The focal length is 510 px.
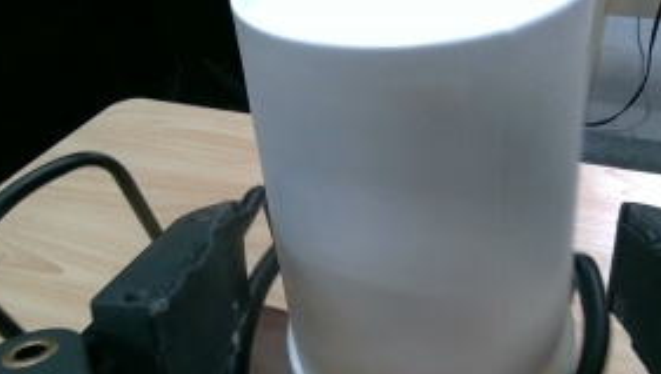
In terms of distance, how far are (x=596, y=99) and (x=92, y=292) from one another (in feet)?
4.961

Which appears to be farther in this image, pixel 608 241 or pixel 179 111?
pixel 179 111

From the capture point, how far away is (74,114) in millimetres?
1208

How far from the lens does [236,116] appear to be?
1.536 ft

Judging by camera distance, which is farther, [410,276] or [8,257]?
[8,257]

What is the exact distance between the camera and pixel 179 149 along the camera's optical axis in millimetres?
438

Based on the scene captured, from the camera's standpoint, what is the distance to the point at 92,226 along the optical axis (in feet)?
1.240

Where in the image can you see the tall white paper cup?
(415, 194)

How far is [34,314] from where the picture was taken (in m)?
0.322

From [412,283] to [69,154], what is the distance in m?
0.452

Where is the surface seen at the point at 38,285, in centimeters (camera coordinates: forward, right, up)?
(33.9, -18.2, -6.3)

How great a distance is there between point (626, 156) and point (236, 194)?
1.291m

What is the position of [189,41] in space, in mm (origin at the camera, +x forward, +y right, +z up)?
(1405, -366, 383)

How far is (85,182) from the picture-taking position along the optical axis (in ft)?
1.386

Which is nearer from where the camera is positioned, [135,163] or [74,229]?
[74,229]

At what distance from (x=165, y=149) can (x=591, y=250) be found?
1.099ft

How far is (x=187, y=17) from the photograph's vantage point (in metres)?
1.374

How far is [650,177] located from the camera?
322 mm
